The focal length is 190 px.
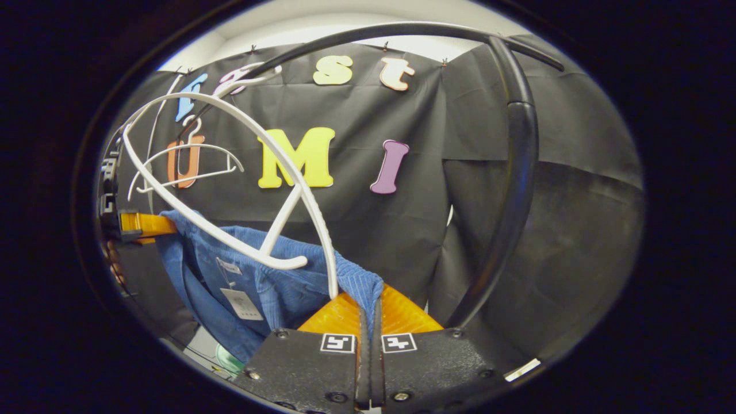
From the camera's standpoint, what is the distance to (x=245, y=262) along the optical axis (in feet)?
0.48

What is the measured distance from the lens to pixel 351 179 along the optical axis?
0.71 metres

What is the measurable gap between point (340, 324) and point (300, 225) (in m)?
0.69

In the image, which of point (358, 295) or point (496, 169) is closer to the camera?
point (358, 295)

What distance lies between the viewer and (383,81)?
0.60 m

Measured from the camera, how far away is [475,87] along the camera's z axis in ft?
1.68

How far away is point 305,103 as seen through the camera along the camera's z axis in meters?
0.57

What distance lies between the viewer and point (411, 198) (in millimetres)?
803

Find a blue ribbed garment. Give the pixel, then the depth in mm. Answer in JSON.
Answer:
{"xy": [276, 287], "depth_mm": 150}

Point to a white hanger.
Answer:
(230,167)

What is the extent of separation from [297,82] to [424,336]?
2.817 feet

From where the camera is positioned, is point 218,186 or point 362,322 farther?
point 218,186

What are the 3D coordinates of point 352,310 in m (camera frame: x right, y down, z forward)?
(-0.010, 0.067, 0.096)

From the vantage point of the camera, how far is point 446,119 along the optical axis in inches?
29.14

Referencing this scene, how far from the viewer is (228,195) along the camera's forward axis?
1.964ft

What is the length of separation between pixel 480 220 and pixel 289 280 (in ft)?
2.31

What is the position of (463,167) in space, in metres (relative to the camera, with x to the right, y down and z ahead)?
(0.404, -0.216, 0.699)

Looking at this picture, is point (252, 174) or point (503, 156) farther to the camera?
point (252, 174)

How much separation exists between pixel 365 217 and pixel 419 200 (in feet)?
0.85
